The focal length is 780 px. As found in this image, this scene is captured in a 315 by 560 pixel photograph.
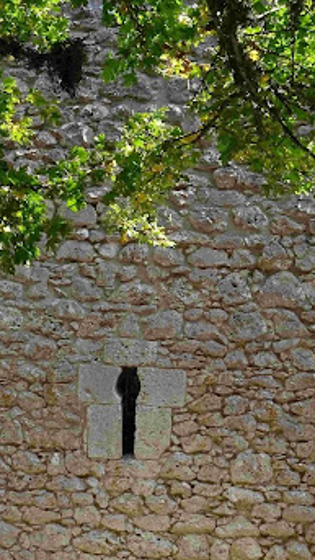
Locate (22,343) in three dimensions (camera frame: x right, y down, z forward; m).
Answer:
(-1.06, 0.50, 6.11)

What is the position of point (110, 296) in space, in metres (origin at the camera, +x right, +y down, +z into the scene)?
(-0.37, 0.13, 6.06)

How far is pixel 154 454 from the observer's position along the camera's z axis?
5949 millimetres

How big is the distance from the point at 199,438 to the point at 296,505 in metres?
0.87

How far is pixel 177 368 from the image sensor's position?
5970mm

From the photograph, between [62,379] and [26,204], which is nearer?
[26,204]

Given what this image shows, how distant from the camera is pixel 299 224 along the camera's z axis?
19.6ft

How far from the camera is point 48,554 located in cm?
599

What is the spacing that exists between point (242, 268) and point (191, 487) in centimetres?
171

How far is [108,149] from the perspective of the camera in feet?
13.0

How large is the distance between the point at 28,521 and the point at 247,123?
150 inches

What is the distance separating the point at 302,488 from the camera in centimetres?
583

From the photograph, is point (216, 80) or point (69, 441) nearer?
point (216, 80)

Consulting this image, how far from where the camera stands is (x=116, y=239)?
6.08 meters

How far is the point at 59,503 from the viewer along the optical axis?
6.00 metres

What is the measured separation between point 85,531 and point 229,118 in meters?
3.79

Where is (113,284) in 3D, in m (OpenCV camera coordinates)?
(-0.34, 0.04, 6.07)

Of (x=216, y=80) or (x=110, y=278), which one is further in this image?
(x=110, y=278)

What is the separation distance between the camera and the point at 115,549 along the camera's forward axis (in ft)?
19.5

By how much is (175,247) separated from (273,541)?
2.35 meters

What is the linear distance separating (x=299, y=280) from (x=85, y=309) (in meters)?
1.65
